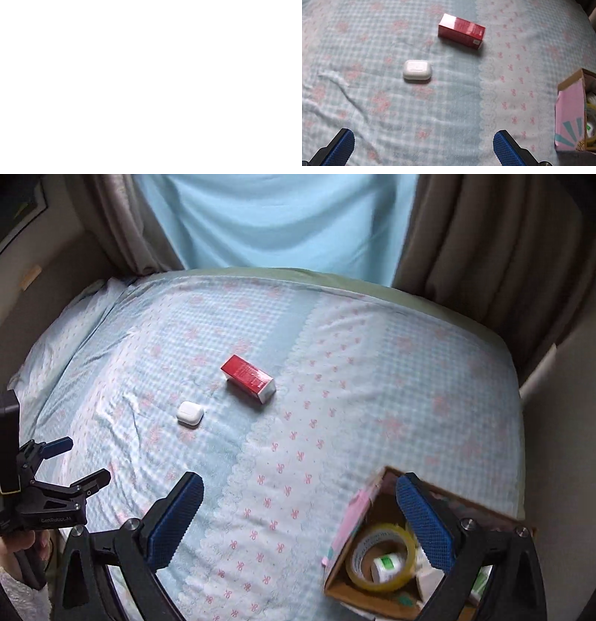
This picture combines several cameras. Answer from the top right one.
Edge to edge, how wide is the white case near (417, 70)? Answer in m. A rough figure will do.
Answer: 0.06 m
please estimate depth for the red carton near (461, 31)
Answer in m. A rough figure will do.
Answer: 0.34 m
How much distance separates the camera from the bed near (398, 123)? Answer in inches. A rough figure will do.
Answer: 12 in
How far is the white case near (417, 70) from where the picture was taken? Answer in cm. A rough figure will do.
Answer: 34 cm
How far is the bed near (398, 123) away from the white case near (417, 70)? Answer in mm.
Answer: 113 mm
